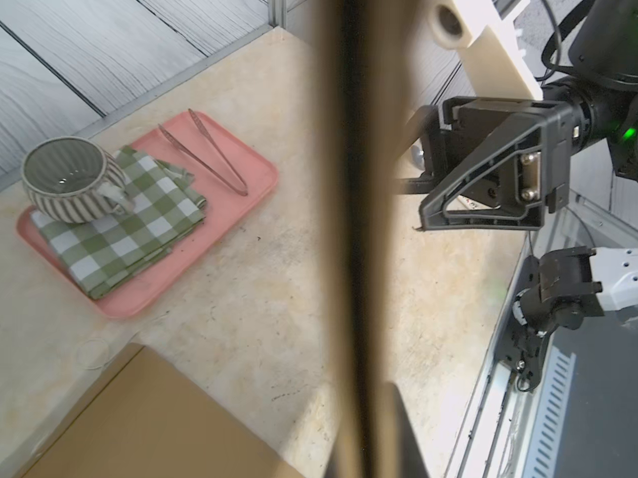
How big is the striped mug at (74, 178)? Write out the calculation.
Actual size: about 10.5 cm
Edges: (66, 137), (84, 221)
Size in pixels = sqrt((84 - 66)^2 + (221 - 137)^2) = 86 px
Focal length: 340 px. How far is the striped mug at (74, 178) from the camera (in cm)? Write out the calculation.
Depth = focal length * actual size / size in pixels = 340 * 10.5 / 86 = 41.5 cm
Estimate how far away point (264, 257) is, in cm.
50.5
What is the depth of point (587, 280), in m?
0.43
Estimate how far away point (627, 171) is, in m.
0.27
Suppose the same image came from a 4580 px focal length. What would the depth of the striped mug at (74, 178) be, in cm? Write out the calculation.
Depth = focal length * actual size / size in pixels = 4580 * 10.5 / 86 = 559.2 cm
